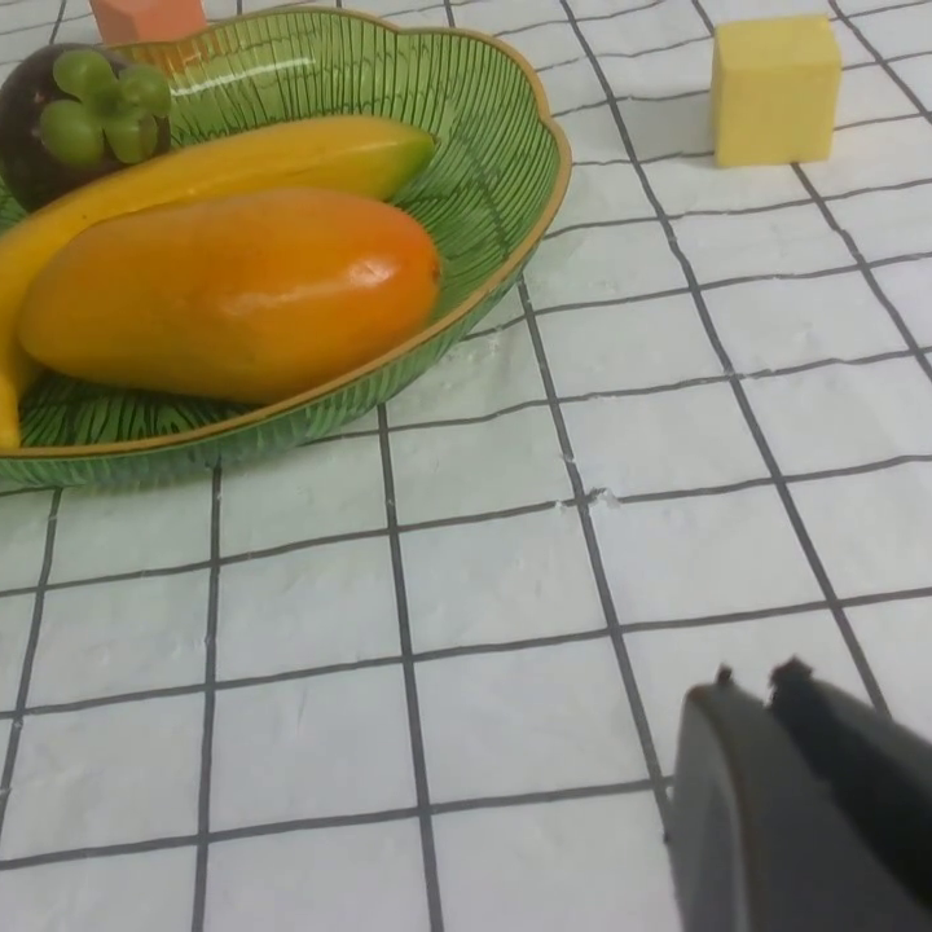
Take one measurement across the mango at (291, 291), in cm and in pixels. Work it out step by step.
Physical size ≈ 12.6 cm
Endpoints: (19, 337), (440, 267)
Size in the image = √((440 − 19)² + (337 − 267)²) = 427 px
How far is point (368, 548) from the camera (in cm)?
30.4
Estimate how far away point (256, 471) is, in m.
0.334
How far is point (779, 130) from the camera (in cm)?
38.2
